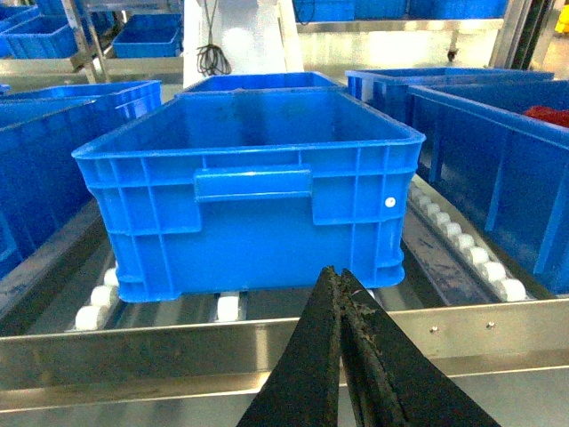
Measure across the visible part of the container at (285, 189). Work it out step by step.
Real size ≈ 28.9 cm
Edge pixels: (99, 201), (408, 182)
Apparent size = √((408 - 99)² + (201 - 182)²) = 310 px
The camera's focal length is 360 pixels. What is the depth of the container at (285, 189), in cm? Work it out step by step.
Depth = focal length × real size / apparent size = 360 × 28.9 / 310 = 33.6 cm
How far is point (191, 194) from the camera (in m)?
0.32
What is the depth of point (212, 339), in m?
0.32
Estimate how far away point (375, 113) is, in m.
0.46
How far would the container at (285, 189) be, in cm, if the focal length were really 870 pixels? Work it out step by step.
Depth = focal length × real size / apparent size = 870 × 28.9 / 310 = 81.1 cm
